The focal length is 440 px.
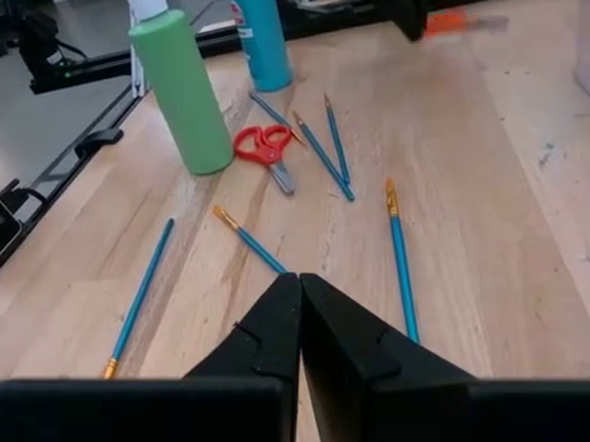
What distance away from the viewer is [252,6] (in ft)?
1.472

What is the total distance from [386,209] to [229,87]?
327mm

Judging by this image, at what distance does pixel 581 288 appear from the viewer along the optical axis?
0.235 m

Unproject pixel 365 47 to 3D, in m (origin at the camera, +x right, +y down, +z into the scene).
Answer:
(0.087, -0.219, 0.550)

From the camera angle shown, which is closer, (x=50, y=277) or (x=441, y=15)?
(x=50, y=277)

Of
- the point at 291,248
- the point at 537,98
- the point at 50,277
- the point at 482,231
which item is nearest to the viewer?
the point at 482,231

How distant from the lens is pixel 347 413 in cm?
6.8

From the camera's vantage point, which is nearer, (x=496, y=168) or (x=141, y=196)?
(x=496, y=168)

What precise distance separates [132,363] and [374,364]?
230mm

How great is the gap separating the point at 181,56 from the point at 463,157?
23.2 cm

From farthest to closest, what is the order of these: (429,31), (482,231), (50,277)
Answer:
(429,31), (50,277), (482,231)

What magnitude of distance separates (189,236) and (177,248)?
14 mm

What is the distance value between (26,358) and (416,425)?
0.306 m

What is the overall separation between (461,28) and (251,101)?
0.263 m

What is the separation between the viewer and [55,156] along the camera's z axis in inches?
102.04

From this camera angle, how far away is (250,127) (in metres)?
0.440

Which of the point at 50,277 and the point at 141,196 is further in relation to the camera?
the point at 141,196

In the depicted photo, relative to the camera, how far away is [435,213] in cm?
29.8

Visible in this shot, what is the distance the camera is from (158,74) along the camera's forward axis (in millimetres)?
338

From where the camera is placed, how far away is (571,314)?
0.738ft

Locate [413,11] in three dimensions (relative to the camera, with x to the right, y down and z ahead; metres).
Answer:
(0.118, -0.212, 0.443)

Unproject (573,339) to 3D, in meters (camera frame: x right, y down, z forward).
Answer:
(0.130, 0.056, 0.215)

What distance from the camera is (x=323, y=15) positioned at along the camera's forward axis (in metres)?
0.617
